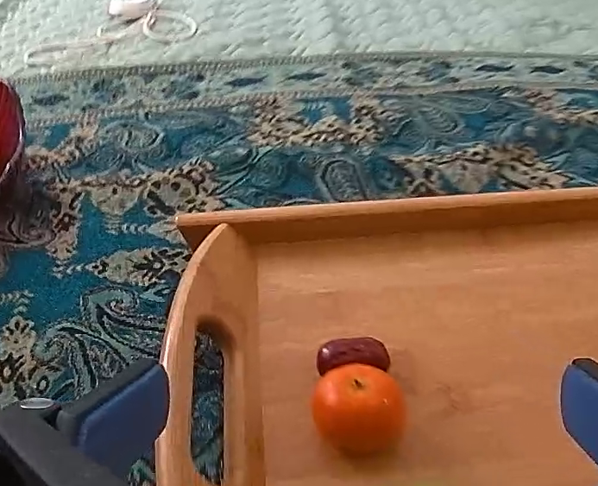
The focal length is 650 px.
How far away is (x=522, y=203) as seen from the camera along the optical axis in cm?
35.4

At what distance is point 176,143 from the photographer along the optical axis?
1.515ft

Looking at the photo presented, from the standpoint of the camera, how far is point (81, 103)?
53.3 centimetres

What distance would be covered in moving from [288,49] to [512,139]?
0.266 meters

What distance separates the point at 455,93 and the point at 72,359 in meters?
0.374

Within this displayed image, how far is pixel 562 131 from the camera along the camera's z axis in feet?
1.461

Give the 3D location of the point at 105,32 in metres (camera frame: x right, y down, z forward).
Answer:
(-0.226, -0.237, 0.690)

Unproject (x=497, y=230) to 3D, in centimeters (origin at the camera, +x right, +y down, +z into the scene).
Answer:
(11.3, -0.6, 35.7)

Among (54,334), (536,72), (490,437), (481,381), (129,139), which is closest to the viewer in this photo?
(490,437)

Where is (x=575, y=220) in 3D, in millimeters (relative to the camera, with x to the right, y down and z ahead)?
(165, -12, 360)

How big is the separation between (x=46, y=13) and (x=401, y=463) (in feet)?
2.551

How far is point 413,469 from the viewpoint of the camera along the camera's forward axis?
0.798 ft

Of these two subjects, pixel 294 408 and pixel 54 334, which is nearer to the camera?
pixel 294 408

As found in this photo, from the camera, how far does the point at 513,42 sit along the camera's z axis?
615mm

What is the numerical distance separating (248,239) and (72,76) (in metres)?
0.315

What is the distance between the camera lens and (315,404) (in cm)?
24.8

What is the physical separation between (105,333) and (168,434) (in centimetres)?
10.2

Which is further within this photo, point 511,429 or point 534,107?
point 534,107

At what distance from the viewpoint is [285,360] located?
292mm

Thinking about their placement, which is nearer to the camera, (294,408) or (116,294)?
(294,408)

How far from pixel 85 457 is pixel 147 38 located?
64.3 cm

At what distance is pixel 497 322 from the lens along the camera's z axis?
0.303 metres

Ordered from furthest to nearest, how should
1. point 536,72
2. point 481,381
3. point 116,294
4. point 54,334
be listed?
point 536,72
point 116,294
point 54,334
point 481,381
